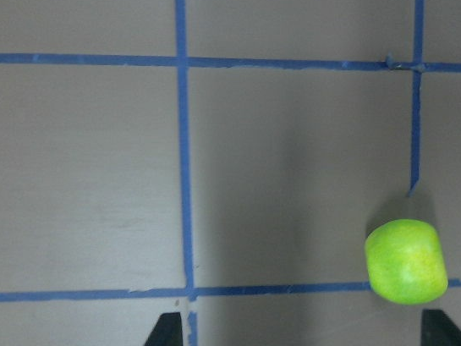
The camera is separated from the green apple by 36.6 centimeters.
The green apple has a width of 7.0 centimeters.
